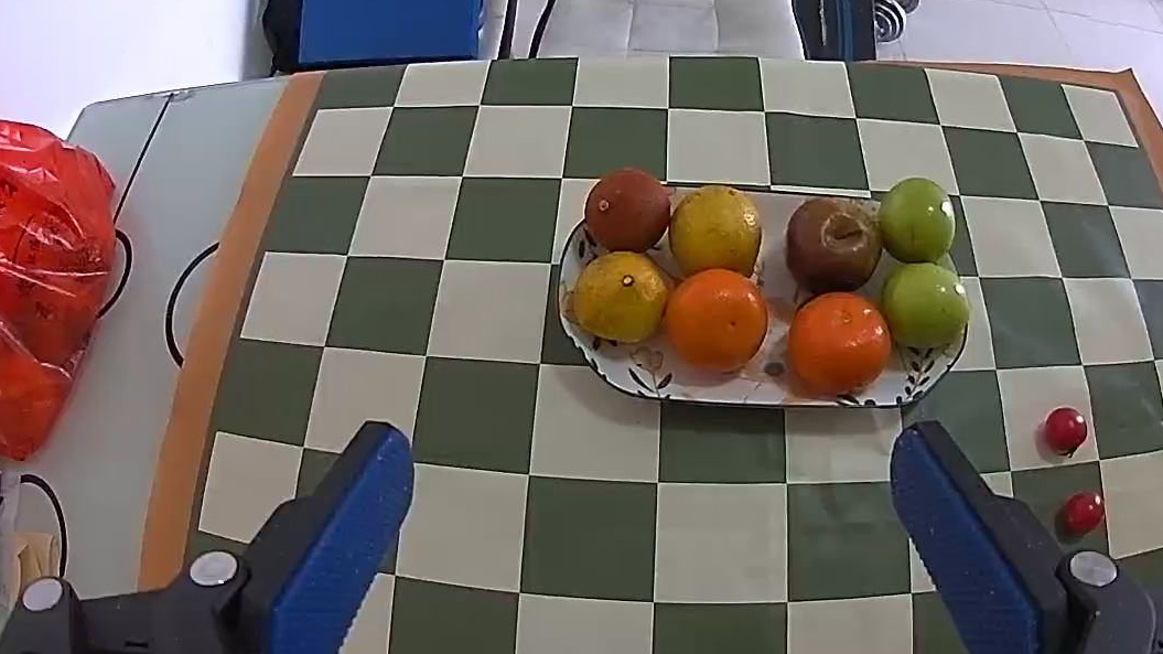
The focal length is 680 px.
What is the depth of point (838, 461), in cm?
39.9
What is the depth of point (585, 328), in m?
0.410
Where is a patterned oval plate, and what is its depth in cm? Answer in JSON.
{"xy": [644, 368], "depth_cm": 42.2}
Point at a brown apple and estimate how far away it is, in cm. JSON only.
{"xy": [835, 234], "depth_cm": 41.5}
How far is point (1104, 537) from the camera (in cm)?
35.8
